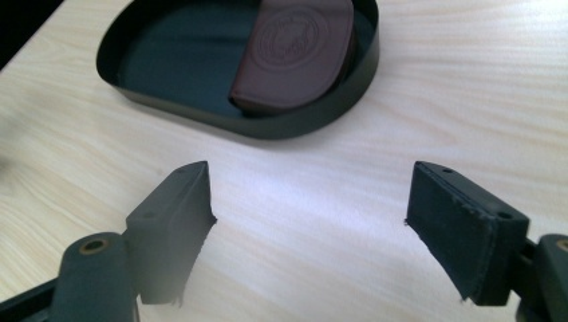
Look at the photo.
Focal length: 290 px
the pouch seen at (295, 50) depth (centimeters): 21.3
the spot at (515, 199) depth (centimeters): 15.6
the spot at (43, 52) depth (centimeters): 42.0
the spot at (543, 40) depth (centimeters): 18.7
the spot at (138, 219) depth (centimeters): 6.7
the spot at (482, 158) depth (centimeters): 16.9
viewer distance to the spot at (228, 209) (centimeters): 20.9
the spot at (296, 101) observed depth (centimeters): 19.8
